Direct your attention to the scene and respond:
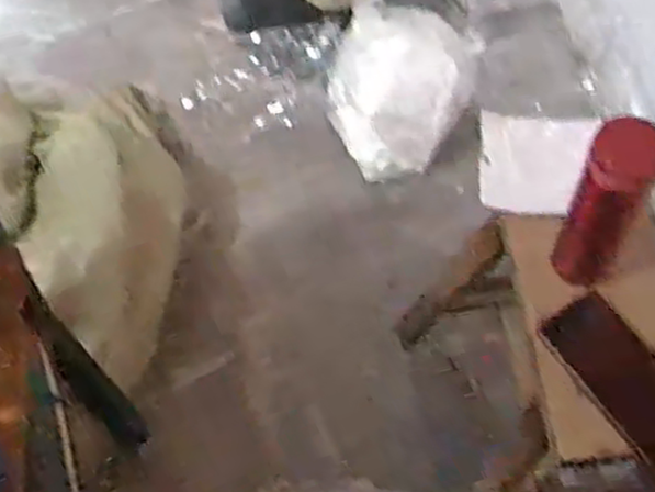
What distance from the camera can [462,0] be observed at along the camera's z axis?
1.451 metres

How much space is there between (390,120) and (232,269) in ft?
1.121

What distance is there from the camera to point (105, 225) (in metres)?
1.148

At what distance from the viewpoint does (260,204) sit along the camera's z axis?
1350mm

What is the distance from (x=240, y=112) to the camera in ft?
4.801

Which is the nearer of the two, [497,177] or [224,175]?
[497,177]

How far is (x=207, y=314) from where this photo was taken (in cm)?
123.6

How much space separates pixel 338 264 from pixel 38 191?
0.458 meters

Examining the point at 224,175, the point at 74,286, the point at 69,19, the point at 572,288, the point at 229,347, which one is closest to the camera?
the point at 572,288

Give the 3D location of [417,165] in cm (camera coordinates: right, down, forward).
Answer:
(14.5, -13.0, 135.9)

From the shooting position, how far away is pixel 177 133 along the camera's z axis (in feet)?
4.555

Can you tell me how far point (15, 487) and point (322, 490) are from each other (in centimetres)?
62.8

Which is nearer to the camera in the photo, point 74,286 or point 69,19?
point 74,286

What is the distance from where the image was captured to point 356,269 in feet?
4.433

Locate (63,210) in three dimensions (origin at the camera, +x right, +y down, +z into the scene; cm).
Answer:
(-36.0, -4.9, 116.8)

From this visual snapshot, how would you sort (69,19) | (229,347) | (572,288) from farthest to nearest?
(69,19) → (229,347) → (572,288)

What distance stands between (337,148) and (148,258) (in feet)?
1.258

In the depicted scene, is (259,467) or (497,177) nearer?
(497,177)

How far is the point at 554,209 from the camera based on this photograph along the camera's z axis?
32.24 inches

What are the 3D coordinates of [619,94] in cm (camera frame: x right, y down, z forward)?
(48.3, -25.0, 138.6)

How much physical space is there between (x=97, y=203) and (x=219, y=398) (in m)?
0.317

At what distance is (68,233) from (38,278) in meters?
0.073

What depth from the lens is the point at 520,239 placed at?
2.758 ft
